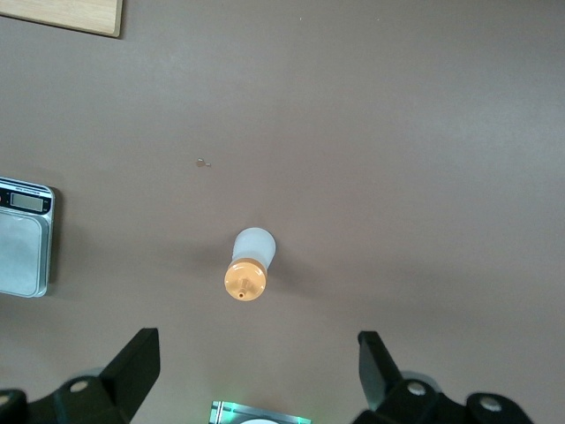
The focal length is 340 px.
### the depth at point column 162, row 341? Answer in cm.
63.7

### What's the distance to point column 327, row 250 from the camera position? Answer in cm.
59.1

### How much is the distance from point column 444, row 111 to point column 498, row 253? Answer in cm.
25.9

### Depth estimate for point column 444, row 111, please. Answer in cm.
54.2

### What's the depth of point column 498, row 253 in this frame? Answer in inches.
22.9

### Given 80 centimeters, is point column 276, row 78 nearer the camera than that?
yes

